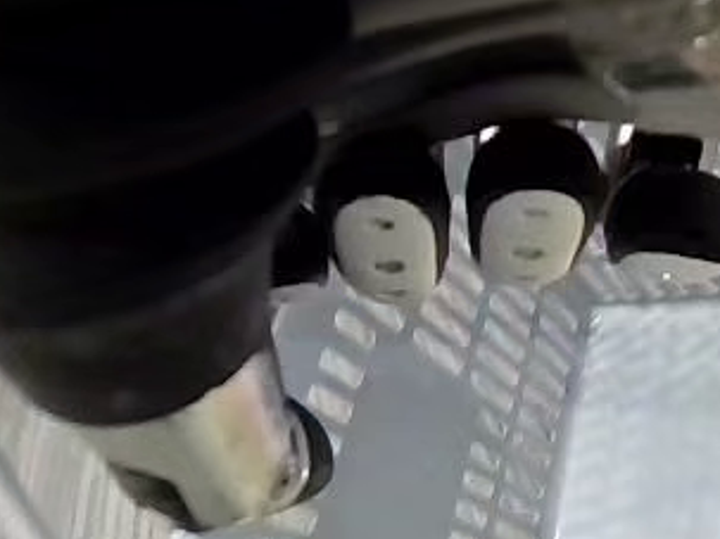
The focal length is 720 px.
Which has more distance from the camera: the point at (462, 516) or the point at (245, 421)? Answer: point at (462, 516)
Depth reading at the point at (628, 373)? Answer in inches. Leave out the unit. Answer: 13.7
What's the depth to the point at (716, 490)? Answer in inches. Leave out the unit. Answer: 11.7
Give the depth of the point at (371, 523) relative to the camera. Answer in inches. Leave out the unit. Answer: 9.6
Give me the depth of the point at (298, 523). Answer in inches. Leave out the unit. Answer: 8.4
What distance is the point at (127, 357) from the camera at? Answer in inches. Leave out the unit. Answer: 2.8
Give the 3D distance separating the point at (127, 357) and the point at (298, 523). Answer in inches. Leave out the unit. Answer: 6.3
